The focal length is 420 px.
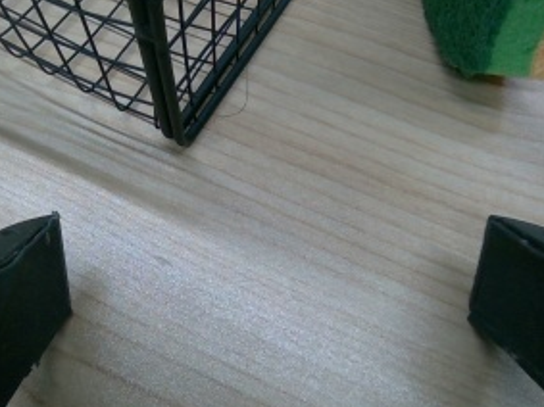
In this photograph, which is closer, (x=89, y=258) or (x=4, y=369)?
(x=4, y=369)

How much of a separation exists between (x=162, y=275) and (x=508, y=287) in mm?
70

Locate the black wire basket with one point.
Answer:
[168,60]

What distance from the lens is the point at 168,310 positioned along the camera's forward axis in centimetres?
9.4

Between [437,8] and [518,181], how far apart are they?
5.9 centimetres

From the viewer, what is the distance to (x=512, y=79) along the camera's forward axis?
13.3 cm

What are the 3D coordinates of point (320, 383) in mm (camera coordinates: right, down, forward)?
(10, 38, 90)

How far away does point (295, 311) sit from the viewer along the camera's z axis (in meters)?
0.096

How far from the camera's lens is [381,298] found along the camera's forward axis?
0.324 ft

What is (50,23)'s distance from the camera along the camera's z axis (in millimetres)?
130

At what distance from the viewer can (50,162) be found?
108 mm

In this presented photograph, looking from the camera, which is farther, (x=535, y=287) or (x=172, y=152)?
(x=172, y=152)

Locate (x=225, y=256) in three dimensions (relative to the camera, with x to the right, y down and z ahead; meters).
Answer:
(-0.011, 0.013, 0.100)

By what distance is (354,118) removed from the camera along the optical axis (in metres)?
0.122

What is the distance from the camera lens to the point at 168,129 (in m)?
0.104

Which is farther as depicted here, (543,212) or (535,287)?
(543,212)

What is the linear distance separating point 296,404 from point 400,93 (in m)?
0.090

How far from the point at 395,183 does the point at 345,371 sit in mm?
50
